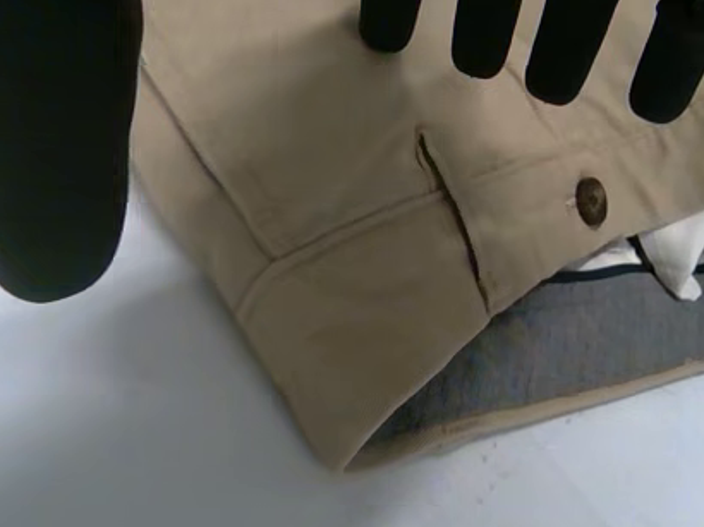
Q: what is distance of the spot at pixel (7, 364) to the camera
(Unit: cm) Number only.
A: 13.8
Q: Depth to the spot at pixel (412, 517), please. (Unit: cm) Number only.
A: 15.5
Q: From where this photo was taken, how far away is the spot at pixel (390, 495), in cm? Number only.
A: 15.6
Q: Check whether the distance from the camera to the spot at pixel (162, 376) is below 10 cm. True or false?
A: false
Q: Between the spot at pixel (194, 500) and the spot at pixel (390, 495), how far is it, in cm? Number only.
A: 4.5
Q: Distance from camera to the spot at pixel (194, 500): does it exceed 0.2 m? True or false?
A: false
